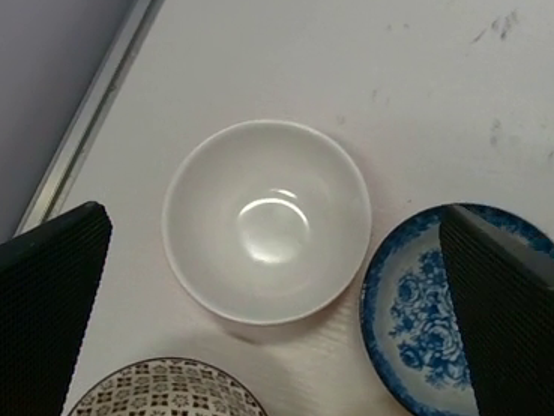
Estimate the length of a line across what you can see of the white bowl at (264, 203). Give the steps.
Real size ≈ 11.7 cm
Opposite edges: (162, 222), (370, 222)
Size in pixels = 370 − 162 = 208 px
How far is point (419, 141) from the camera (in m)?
0.402
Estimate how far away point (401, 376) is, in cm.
31.8
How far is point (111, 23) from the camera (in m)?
0.475
